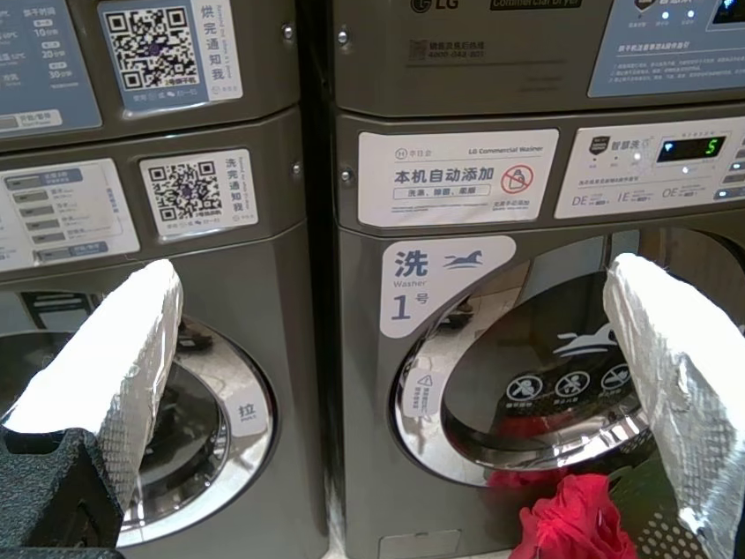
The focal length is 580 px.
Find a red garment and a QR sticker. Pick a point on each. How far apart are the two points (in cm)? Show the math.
Red garment: at (575, 539), depth ≈ 93.0 cm
QR sticker: at (198, 183), depth ≈ 54.8 cm
Gap in the image plane ≈ 72.0 cm
Depth gap = 93.0 - 54.8 = 38.2 cm
Straight-line distance = sqrt(gap in the image plane^2 + depth gap^2) = sqrt(72.0^2 + 38.2^2) = 81.5 cm
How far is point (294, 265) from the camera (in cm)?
65.9
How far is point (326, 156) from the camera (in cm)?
61.7
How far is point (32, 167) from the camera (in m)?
0.494
